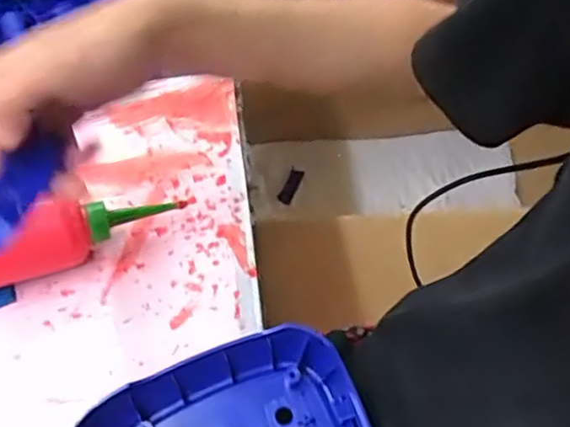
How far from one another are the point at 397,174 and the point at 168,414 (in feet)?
3.372

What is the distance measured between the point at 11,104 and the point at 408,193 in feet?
3.699

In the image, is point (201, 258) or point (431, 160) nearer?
point (201, 258)

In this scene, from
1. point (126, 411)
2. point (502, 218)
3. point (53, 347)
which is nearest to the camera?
point (126, 411)

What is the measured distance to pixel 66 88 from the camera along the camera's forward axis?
0.338 meters

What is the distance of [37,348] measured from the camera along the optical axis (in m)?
0.473

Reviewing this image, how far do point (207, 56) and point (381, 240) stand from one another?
2.139 feet

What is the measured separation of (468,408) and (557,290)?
10.8 cm

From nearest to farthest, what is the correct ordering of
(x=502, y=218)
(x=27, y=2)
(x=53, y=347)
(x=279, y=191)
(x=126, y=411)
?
(x=126, y=411) < (x=53, y=347) < (x=27, y=2) < (x=502, y=218) < (x=279, y=191)

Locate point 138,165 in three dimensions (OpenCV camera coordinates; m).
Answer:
(-0.120, -0.039, 0.547)

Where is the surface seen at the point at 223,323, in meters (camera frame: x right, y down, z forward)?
(-0.044, 0.079, 0.478)

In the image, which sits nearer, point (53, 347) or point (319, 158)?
point (53, 347)

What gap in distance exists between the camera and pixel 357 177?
1.407m

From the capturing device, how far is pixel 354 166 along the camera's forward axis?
1.411 metres

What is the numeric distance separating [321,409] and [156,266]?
0.162 m

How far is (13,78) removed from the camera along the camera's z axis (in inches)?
12.90

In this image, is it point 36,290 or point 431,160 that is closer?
point 36,290

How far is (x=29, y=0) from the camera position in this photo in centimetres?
59.3

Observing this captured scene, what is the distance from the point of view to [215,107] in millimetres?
581

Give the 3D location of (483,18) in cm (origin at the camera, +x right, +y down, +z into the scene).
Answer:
(11.0, -10.8, 37.5)

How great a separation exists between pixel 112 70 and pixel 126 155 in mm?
206

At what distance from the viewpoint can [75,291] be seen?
1.620 ft

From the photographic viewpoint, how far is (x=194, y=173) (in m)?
0.541
